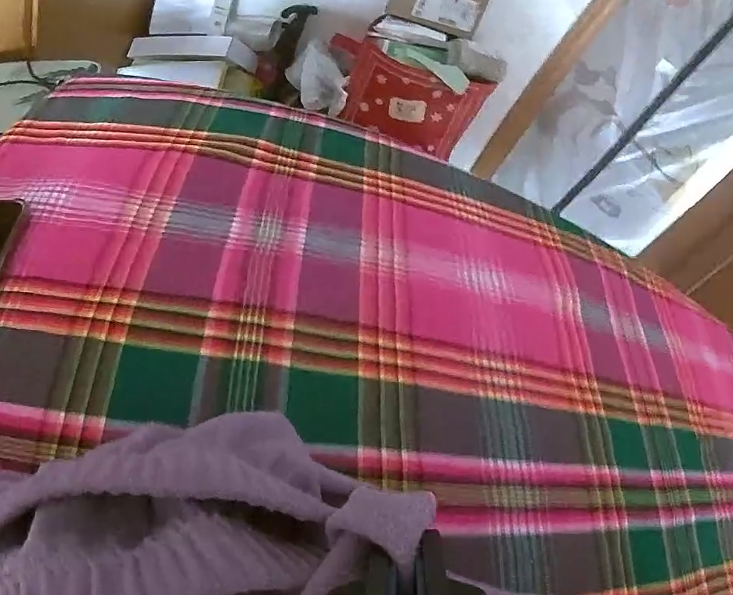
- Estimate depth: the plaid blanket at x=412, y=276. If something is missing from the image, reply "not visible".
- The camera is separated from the plaid blanket at x=412, y=276 by 29.8 centimetres.
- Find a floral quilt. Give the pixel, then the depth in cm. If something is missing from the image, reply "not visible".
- not visible
